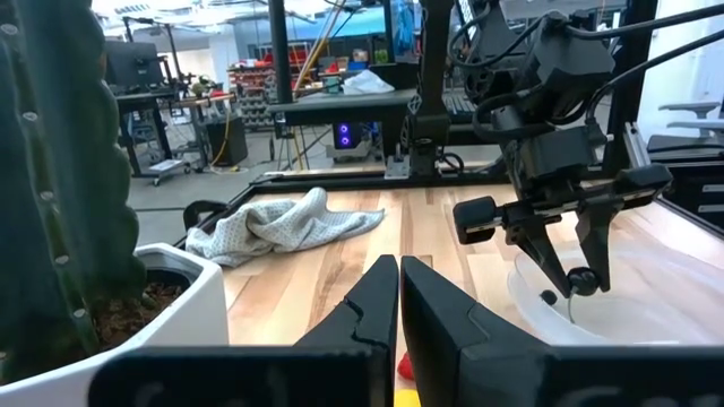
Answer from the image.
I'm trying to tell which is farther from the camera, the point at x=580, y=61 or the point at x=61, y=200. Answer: the point at x=580, y=61
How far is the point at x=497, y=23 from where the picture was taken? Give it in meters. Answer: roughly 0.420 meters
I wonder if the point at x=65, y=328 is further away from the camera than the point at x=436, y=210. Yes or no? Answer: no
